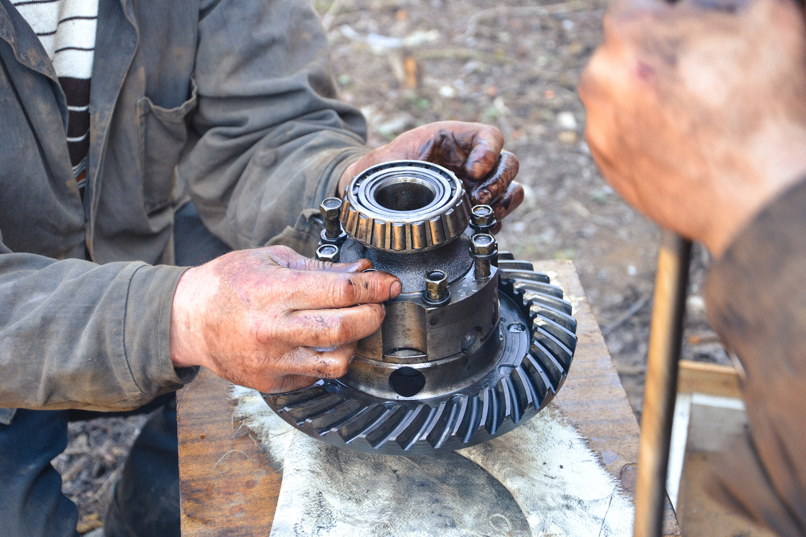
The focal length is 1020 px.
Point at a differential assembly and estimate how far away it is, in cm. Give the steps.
Position in the image: (435, 322)
Edges: (428, 162), (440, 450)
Span in pixels = √((440 - 428)² + (450 - 162)²) = 288 px
Physical span ≈ 19.5 cm
Distance from the camera = focal length · physical span / span in pixels = 1020 · 19.5 / 288 = 69.1 cm
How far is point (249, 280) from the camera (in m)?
0.667
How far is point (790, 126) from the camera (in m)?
0.489
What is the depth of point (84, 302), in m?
0.699
